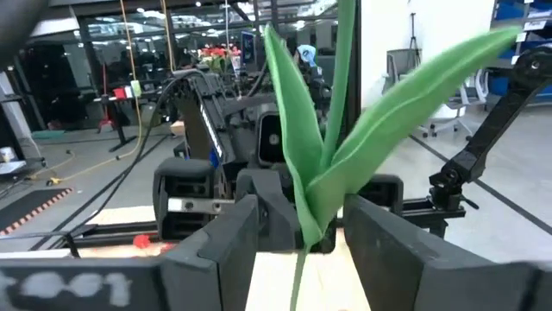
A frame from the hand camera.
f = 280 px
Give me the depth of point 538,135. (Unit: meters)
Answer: Looks like 3.45 meters.
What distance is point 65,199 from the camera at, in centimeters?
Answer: Its depth is about 278 centimeters.
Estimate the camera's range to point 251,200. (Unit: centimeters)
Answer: The depth is 10 centimeters.
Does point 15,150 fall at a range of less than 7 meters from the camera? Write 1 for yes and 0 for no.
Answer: 1
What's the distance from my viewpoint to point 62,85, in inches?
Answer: Roughly 176 inches from the viewpoint.
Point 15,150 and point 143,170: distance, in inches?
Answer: Close to 70 inches.
